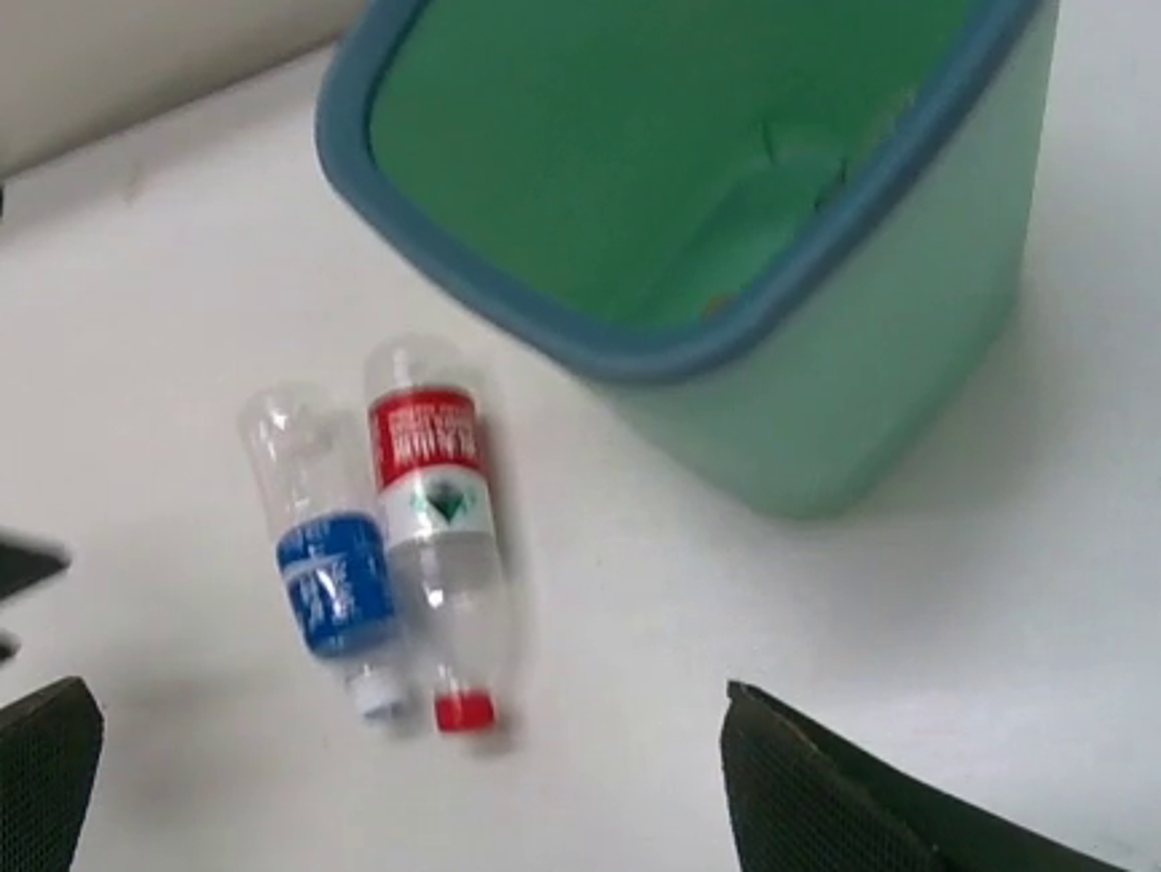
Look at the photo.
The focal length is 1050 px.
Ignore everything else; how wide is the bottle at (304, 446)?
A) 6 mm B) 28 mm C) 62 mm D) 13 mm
C)
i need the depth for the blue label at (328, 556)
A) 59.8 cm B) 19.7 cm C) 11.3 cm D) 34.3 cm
A)
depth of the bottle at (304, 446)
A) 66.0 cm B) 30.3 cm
A)
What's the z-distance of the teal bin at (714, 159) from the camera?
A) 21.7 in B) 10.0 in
A)
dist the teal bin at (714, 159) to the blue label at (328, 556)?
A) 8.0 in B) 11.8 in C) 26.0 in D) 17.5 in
B)
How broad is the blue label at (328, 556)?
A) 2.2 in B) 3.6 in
A)
